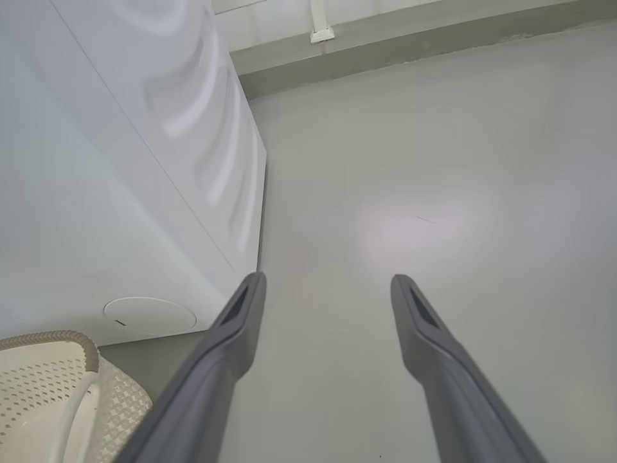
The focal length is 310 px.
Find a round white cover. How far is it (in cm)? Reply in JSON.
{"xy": [150, 316], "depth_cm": 36.6}
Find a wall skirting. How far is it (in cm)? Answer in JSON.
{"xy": [421, 38], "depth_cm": 74.3}
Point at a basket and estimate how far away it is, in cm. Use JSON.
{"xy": [4, 399], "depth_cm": 37.5}
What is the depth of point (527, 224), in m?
0.423
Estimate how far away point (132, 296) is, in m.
0.331
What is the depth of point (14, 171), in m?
0.207
